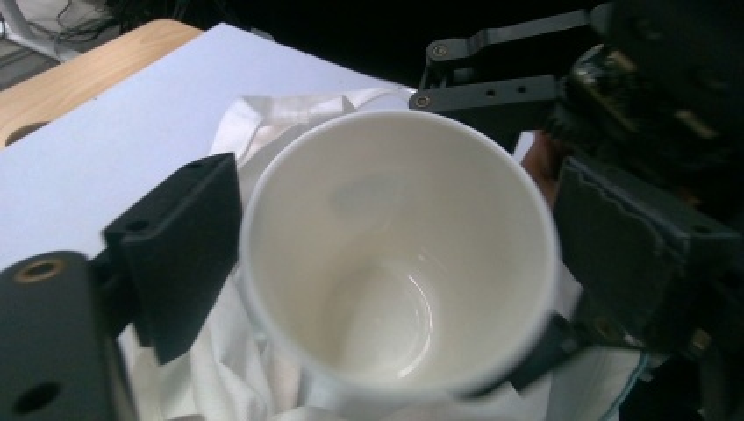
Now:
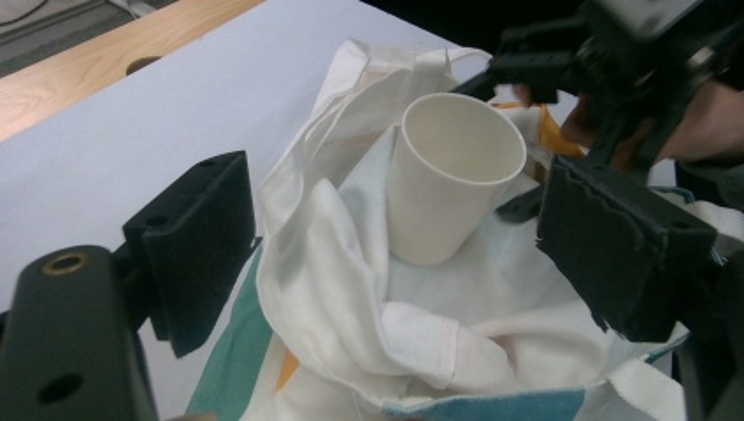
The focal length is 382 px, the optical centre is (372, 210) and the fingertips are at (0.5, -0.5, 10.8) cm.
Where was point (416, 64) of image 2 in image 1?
[311, 116]
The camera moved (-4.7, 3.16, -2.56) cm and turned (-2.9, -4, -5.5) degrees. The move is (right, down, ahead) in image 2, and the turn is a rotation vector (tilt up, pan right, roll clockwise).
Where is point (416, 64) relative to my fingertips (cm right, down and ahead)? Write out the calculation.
Same point in image 1: (311, 116)
Lens distortion: small
Corrected for the turn = (311, 116) rotated by (2.9, 4, 5.5) degrees = (348, 92)
Shift in x = 348 - 416 = -68 px
Pixels from centre = 348 - 372 = -24 px
Depth = (focal length × move right - pixels from centre × move ahead) / shift = (382 × (-4.7) - (-24) × (-2.56)) / (-68) = (-1795.4 - 61.44) / (-68) = -1856.84 / (-68) = 27.3 cm
Right of the camera = (x - centre x) × depth / focal length = (416 - 372) × 27.3 / 382 = 3.1 cm
Down from the camera = (y - centre y) × depth / focal length = (64 - 210) × 27.3 / 382 = -10.4 cm
Offset = (right, down, depth) - fingertips = (3.1, -10.4, 27.3) - (0.5, -0.5, 10.8) = (2.6, -9.9, 16.5) cm
Would the fingertips close on that exact spot? no
